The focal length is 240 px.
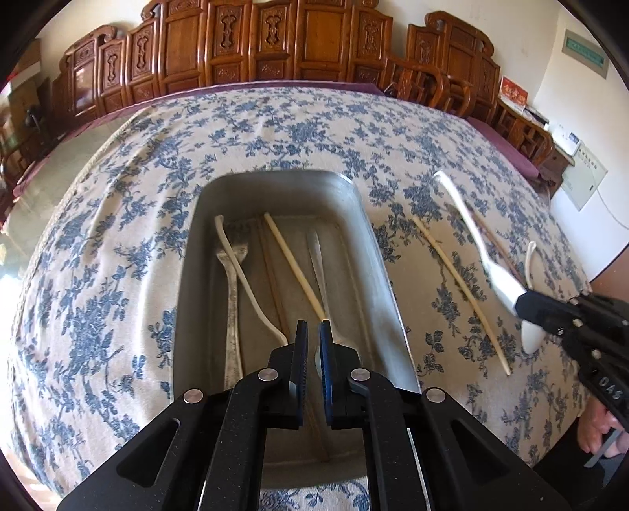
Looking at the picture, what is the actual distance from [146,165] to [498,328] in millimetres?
481

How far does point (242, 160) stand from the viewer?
276 millimetres

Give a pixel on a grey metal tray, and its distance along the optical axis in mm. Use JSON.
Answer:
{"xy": [368, 253], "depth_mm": 164}

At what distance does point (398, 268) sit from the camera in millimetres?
208

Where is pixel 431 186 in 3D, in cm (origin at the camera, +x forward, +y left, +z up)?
(29.1, -16.1, 11.2)

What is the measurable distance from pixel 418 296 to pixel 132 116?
71.4cm

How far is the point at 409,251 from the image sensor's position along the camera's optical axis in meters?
0.220

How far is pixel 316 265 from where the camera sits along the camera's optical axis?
199 mm

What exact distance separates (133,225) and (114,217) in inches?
1.71

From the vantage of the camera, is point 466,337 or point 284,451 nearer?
point 284,451

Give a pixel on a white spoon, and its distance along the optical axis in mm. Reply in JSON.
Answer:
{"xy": [246, 288], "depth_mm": 170}

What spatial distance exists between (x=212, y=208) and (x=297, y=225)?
3.06 inches

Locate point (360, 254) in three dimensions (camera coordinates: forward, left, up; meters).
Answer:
(0.183, -0.035, 0.010)

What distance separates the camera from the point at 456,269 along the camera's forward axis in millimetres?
215

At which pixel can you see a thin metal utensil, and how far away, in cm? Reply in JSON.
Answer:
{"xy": [316, 253], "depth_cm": 20.6}

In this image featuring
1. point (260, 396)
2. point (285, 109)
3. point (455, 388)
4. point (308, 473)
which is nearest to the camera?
point (260, 396)

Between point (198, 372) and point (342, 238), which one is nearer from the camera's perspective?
point (198, 372)

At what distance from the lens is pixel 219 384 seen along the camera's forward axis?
0.138 meters

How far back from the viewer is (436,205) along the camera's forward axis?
267 mm

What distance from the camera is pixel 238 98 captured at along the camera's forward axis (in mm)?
423
